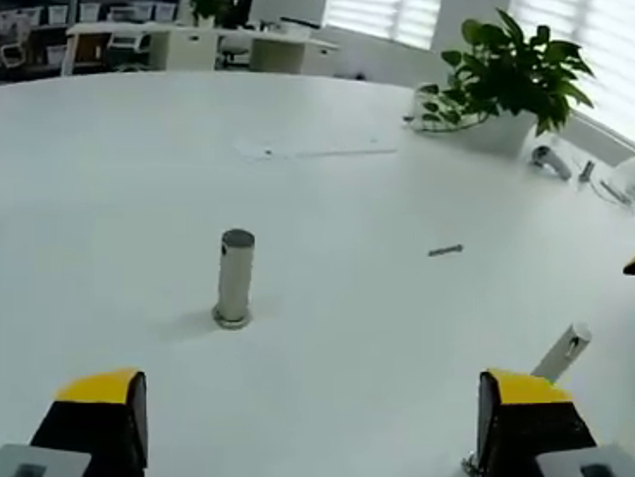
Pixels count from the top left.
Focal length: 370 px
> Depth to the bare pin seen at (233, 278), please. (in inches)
That's 8.4 inches.
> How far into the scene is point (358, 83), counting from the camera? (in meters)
It's roughly 1.229 meters from the lens.
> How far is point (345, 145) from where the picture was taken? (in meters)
That's 0.582 meters.
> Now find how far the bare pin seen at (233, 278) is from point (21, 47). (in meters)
Just about 4.519 meters.
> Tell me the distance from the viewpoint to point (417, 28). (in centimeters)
Roughly 287.5 centimeters from the viewpoint.
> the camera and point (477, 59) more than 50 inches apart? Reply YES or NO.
NO
